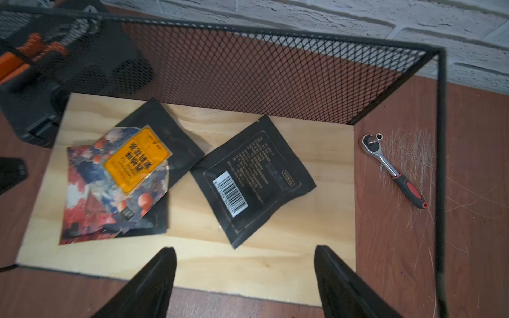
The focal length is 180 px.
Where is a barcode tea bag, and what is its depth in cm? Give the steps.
Location: (253, 179)
Opposite edges: (211, 209), (292, 151)
Apparent span = √((292 - 211)² + (209 - 151)²) = 100 px
True span ≈ 8.9 cm
Depth = focal length · true span / apparent span = 180 · 8.9 / 100 = 16.0 cm
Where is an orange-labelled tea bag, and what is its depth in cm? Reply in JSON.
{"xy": [135, 162], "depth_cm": 15.8}
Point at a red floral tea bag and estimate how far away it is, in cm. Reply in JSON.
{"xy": [82, 220], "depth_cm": 15.3}
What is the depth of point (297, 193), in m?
0.160
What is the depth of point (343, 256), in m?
0.151
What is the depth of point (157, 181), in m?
0.155
